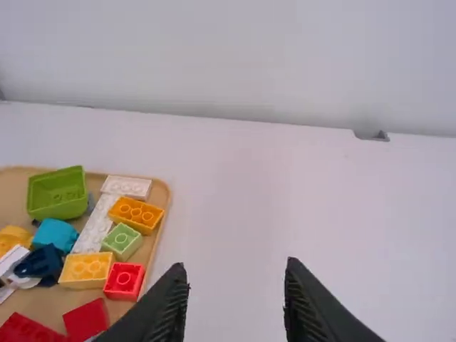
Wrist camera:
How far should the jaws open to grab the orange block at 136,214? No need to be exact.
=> 4 centimeters.
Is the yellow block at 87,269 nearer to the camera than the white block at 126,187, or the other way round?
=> The yellow block.
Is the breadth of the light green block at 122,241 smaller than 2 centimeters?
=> No.
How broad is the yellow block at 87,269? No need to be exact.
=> 5 centimeters.
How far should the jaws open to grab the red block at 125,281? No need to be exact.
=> 4 centimeters.
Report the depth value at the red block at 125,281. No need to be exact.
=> 29 centimeters.
